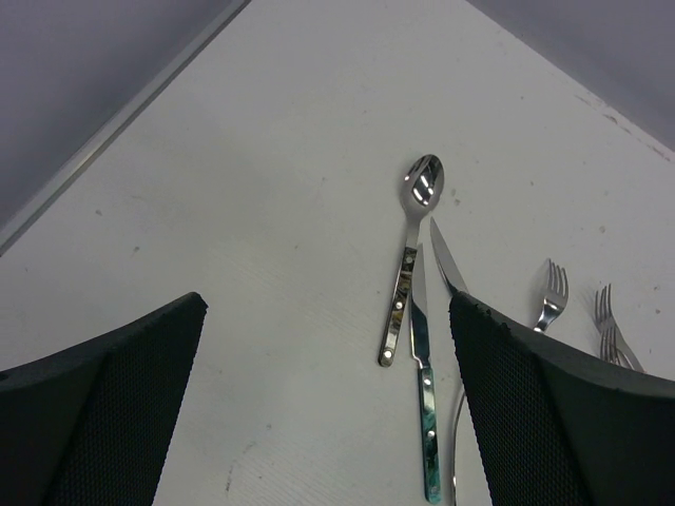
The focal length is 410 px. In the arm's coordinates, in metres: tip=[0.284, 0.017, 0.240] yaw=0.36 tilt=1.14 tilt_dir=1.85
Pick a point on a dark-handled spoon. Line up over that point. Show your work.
Dark-handled spoon: pixel (405, 268)
Going straight down, the gripper lands at: (281, 357)
Offset right in the picture ≈ 0.113 m
Offset up in the picture ≈ 0.085 m
Picture right, in the arm's axes = (cos(yaw), sin(yaw)) = (cos(0.36), sin(0.36)) = (0.936, 0.352)
Picture up, in the arm's axes = (-sin(yaw), cos(yaw)) = (-0.352, 0.936)
Move = offset right × picture right + offset up × picture up = 0.113 × (0.936, 0.352) + 0.085 × (-0.352, 0.936) = (0.076, 0.119) m
Goal = tip + move = (0.284, 0.017) + (0.076, 0.119) = (0.360, 0.136) m
Distance to move = √(0.076² + 0.119²) = 0.141 m
Already lined up (within 0.02 m)? 0.141 ≥ 0.02, so no
